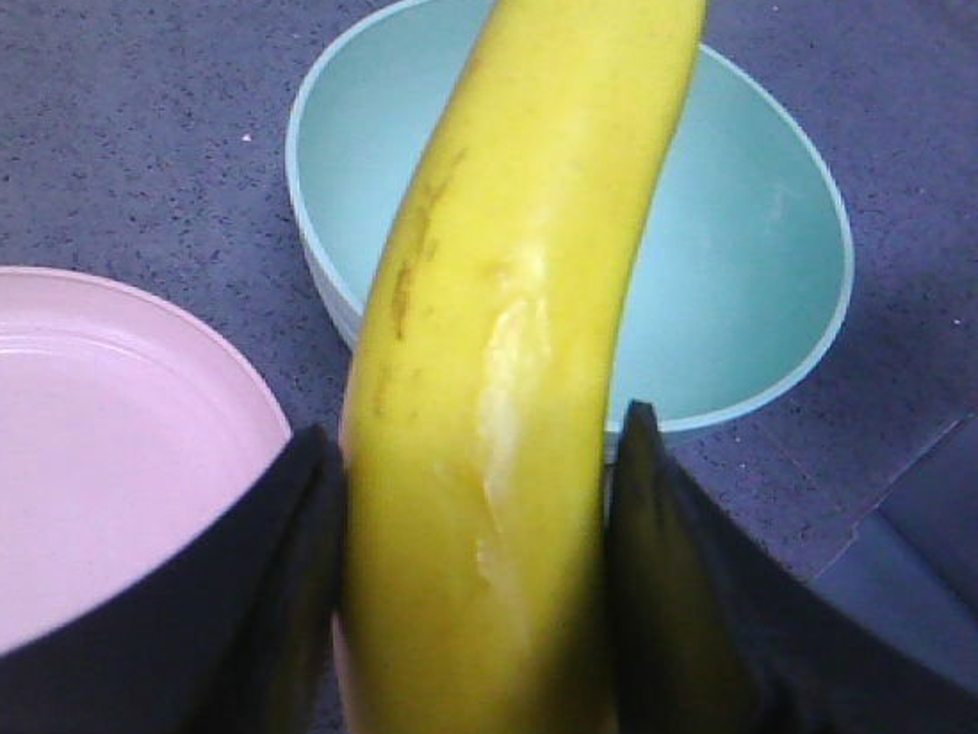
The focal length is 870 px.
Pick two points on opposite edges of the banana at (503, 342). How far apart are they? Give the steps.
Real span ≈ 3.4 cm
Edge pixels: (362, 324), (611, 357)
Span in the image = √((611 − 362)² + (357 − 324)²) = 251 px
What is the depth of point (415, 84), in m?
0.351
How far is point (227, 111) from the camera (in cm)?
41.2
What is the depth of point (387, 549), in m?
0.109
